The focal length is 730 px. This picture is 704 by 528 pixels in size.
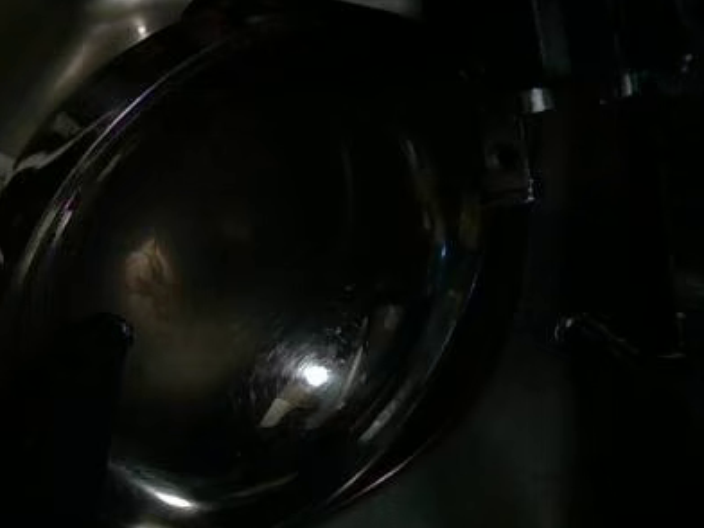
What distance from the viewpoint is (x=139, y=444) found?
0.492ft

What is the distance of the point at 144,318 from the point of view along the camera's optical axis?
15.0 centimetres

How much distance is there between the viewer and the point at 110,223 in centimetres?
14.0

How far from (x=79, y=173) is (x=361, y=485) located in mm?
95

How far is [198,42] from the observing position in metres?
0.129

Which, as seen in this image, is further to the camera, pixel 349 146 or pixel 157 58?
pixel 349 146

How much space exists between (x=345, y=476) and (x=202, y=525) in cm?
3.4

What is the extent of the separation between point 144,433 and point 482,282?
0.294 ft

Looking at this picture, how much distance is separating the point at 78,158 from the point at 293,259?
0.064m

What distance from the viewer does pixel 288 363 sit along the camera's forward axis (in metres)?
0.166

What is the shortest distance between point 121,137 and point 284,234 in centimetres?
5.4

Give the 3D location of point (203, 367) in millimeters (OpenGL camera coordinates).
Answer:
(-33, -23, -159)

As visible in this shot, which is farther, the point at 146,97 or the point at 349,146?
the point at 349,146

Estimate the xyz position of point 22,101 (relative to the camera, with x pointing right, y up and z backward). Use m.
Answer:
(-0.200, 0.099, -0.421)

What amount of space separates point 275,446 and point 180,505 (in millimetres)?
24

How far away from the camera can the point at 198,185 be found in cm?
15.2

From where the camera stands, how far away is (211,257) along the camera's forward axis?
158mm

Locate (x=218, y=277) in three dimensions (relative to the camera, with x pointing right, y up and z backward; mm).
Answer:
(-30, -3, -159)

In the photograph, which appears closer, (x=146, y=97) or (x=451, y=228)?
(x=146, y=97)

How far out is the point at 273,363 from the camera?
16.5 centimetres

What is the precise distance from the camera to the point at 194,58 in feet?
0.420
